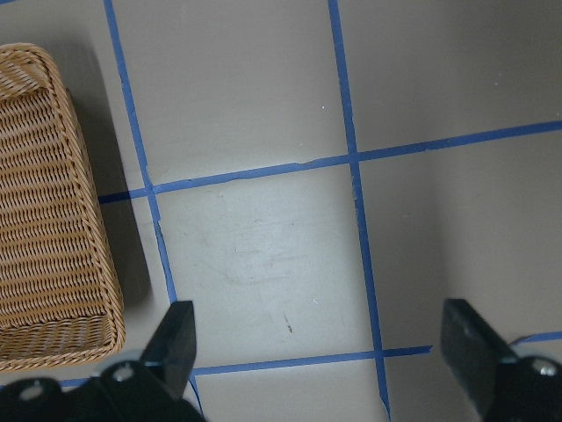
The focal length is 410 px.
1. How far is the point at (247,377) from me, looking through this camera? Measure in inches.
20.1 in.
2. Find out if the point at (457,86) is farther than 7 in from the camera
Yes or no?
Yes.
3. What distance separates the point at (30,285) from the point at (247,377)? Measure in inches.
11.2 in.
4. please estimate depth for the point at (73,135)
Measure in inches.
15.8 in.
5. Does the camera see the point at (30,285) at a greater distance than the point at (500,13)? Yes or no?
Yes.
